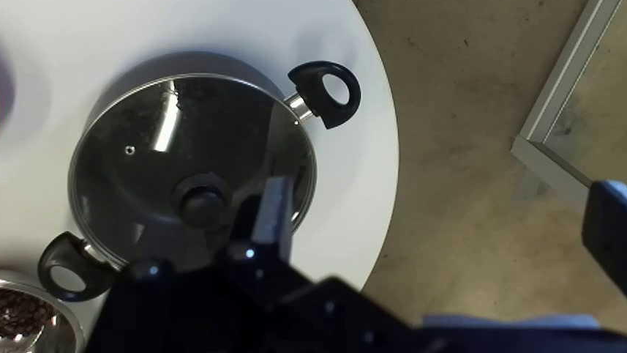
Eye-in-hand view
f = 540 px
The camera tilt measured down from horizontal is 56°.
